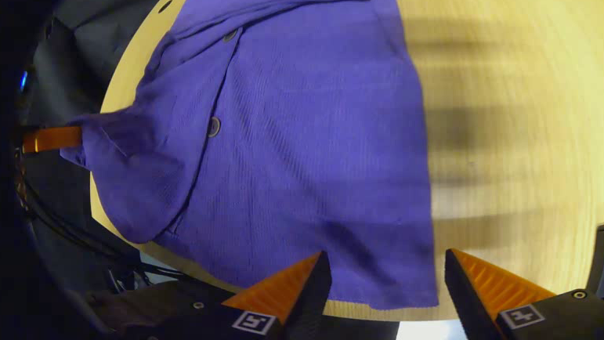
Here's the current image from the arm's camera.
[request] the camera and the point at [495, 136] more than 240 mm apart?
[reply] No
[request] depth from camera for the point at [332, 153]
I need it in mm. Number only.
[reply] 175
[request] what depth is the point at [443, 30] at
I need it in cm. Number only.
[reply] 16
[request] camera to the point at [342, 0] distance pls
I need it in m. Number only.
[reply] 0.19
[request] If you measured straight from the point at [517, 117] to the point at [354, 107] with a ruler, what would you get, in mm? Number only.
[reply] 124
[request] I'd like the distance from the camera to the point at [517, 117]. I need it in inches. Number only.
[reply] 5
